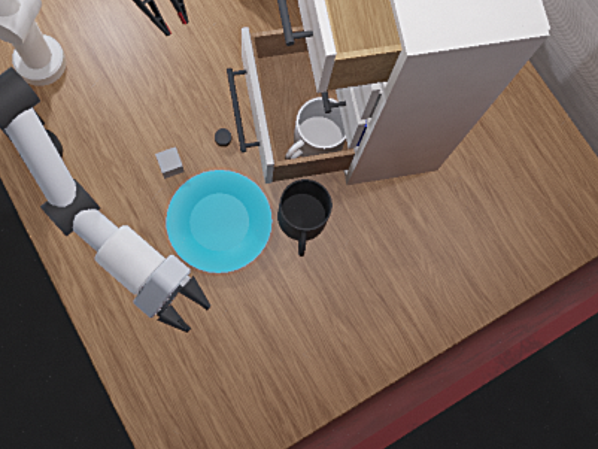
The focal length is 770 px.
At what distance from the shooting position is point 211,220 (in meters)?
1.35

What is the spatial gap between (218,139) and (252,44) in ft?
0.59

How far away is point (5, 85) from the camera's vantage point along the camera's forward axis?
2.947ft

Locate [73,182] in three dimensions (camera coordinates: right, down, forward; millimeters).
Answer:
(-297, -55, 1011)

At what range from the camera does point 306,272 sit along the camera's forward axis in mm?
1348

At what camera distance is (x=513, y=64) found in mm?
956

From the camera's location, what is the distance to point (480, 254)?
1.38m

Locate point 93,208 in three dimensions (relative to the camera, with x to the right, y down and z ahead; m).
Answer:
(-0.274, -0.022, 1.022)

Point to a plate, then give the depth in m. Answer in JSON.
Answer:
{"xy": [218, 221], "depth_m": 1.353}

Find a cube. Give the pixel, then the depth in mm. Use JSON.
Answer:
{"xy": [169, 163], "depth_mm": 1336}

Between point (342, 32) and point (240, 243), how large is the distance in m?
0.47

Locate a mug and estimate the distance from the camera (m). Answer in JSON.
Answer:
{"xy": [316, 130], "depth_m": 1.385}

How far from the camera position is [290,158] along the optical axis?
131.9cm

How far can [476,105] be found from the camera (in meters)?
1.08

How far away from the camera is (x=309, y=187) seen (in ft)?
4.36

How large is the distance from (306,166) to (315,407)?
0.40 metres
